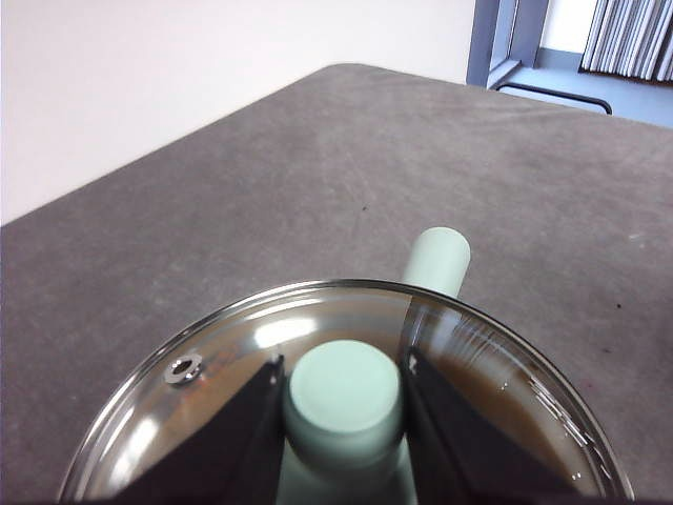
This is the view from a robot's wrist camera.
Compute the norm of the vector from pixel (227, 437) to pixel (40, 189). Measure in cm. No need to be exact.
about 53 centimetres
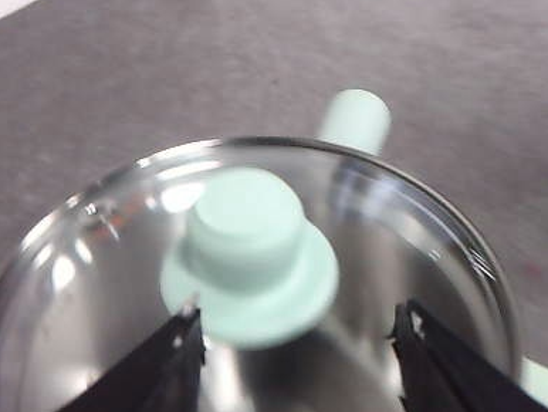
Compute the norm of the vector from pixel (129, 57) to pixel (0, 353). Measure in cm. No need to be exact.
about 43 centimetres
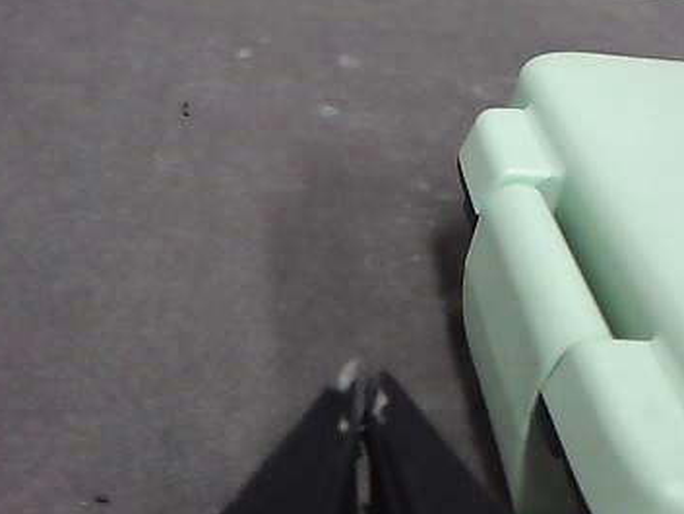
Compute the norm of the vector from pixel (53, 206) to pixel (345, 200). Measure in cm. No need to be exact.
about 12 centimetres
